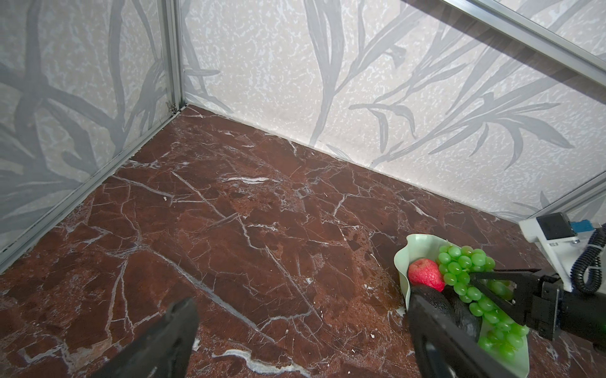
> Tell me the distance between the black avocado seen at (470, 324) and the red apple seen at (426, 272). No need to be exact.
approximately 9 cm
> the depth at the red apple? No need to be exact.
approximately 39 cm
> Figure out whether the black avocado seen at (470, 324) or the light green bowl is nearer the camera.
the black avocado
